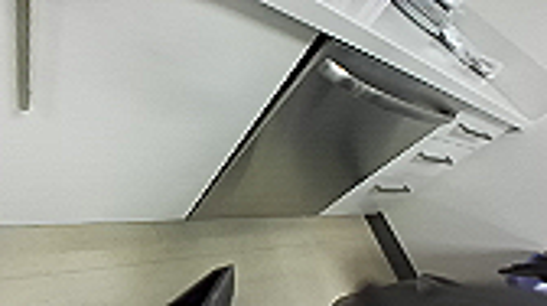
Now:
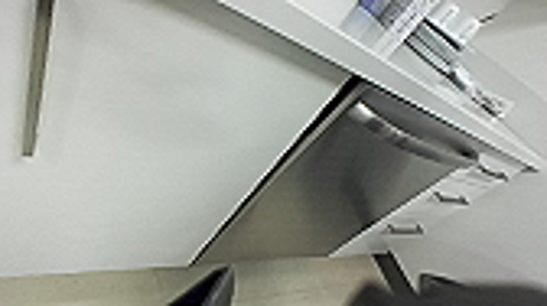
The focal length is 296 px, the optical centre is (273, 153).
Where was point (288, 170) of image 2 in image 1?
[268, 125]
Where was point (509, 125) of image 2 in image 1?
[498, 86]
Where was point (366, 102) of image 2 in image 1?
[336, 60]
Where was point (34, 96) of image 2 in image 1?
[22, 53]
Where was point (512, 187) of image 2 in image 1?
[498, 147]
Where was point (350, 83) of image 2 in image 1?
[317, 40]
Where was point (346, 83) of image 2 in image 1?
[314, 40]
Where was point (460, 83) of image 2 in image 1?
[449, 44]
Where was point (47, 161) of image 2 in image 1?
[42, 116]
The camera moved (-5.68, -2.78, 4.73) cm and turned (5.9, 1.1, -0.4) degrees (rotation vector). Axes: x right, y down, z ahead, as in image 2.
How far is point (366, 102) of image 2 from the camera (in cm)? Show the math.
In image 1: (336, 60)
Lens distortion: small
Corrected for the turn = (336, 60) rotated by (-5.9, -1.1, 0.4) degrees = (329, 93)
Shift in x = 329 − 366 = -37 px
Pixels from centre = 329 − 273 = 56 px
Depth = (focal length × move right − pixels from centre × move ahead) ÷ shift = (296 × (-5.68) − 56 × 4.73) ÷ (-37) = (-1681.28 − 264.88) ÷ (-37) = -1946.16 ÷ (-37) = 52.6 cm
